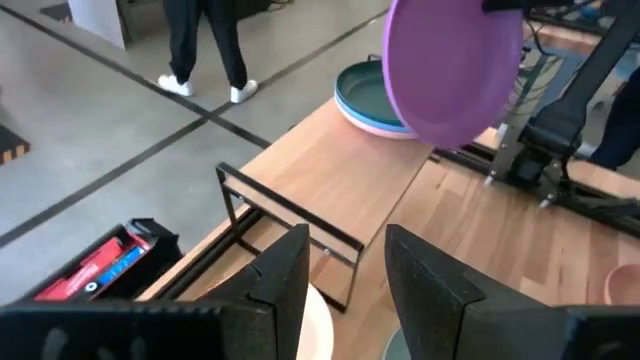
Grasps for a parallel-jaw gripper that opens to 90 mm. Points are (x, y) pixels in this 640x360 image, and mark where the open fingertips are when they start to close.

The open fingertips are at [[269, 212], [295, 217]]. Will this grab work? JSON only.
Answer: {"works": false, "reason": "too_narrow"}

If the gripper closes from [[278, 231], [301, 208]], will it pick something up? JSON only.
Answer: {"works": true}

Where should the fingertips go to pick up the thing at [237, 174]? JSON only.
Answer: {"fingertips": [[258, 224], [285, 194]]}

